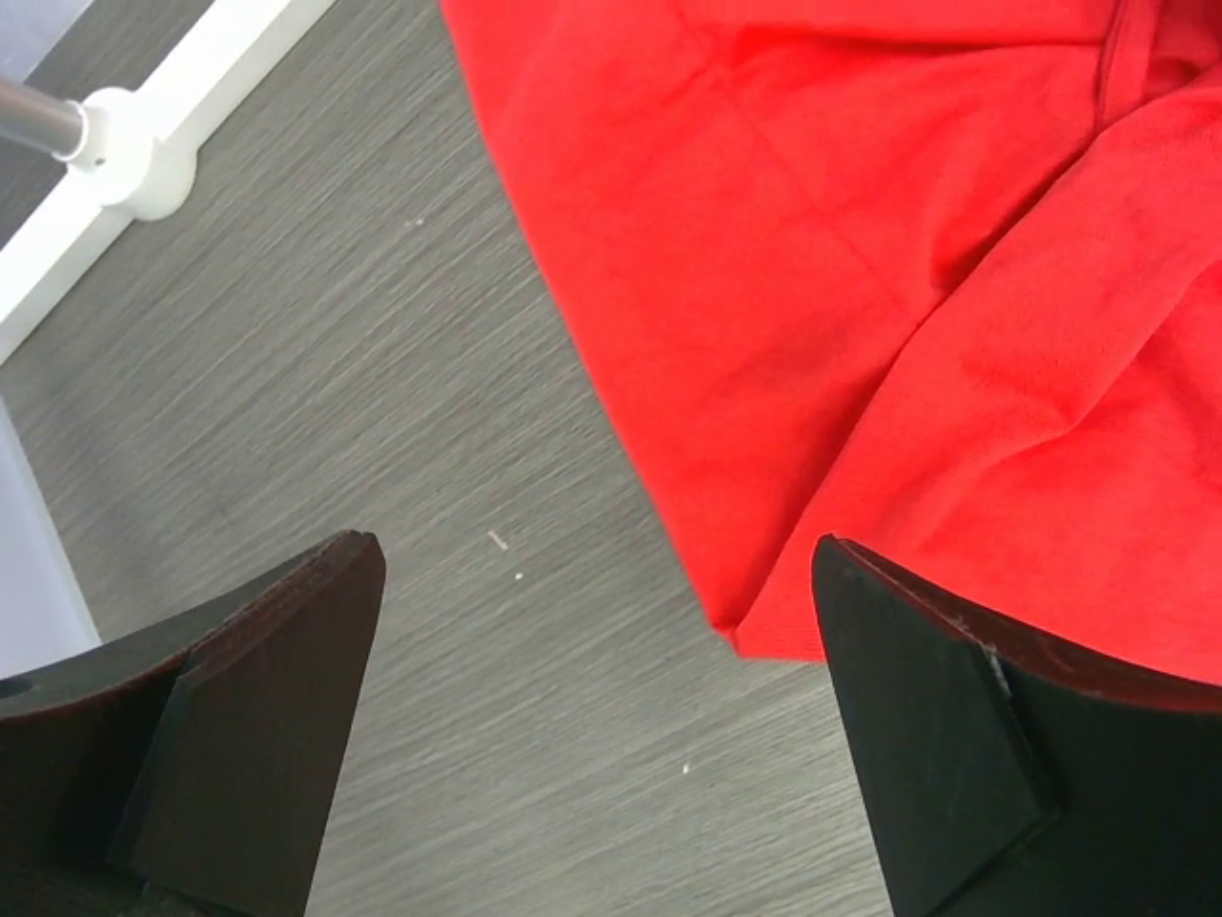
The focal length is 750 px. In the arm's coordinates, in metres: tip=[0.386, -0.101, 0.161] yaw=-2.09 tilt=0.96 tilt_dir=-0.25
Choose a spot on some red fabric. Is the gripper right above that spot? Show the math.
Red fabric: pixel (875, 256)
Going straight down, the gripper lands at: (731, 524)
Offset right in the picture ≈ 0.052 m
Offset up in the picture ≈ 0.093 m
Picture right, in the arm's axes = (cos(yaw), sin(yaw)) = (cos(-2.09), sin(-2.09)) = (-0.496, -0.868)
Picture up, in the arm's axes = (-sin(yaw), cos(yaw)) = (0.868, -0.496)
Move = offset right · picture right + offset up · picture up = 0.052 · (-0.496, -0.868) + 0.093 · (0.868, -0.496) = (0.055, -0.091) m
Target = tip + move = (0.386, -0.101) + (0.055, -0.091) = (0.441, -0.192) m
Length of the move = √(0.055² + (-0.091)²) = 0.106 m
Lined up (within 0.02 m)? 0.106 ≥ 0.02, so no
